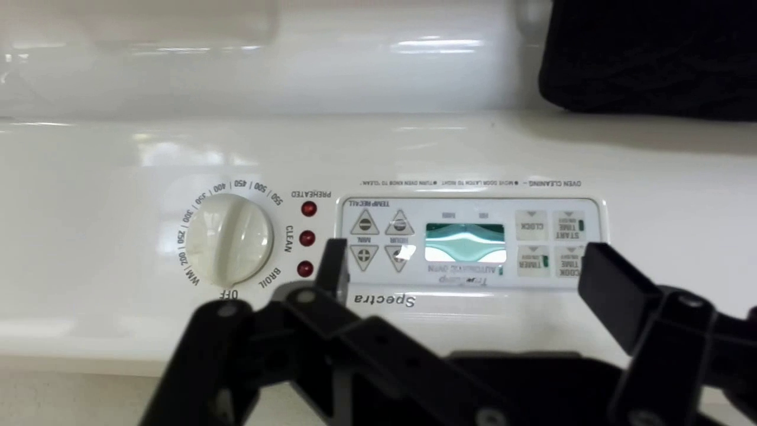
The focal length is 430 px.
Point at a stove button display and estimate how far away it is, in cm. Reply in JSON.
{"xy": [472, 243], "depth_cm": 24.6}
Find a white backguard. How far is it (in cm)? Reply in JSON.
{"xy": [379, 154], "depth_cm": 26.1}
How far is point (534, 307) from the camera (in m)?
0.236
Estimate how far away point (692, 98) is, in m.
0.219
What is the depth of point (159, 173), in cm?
27.2
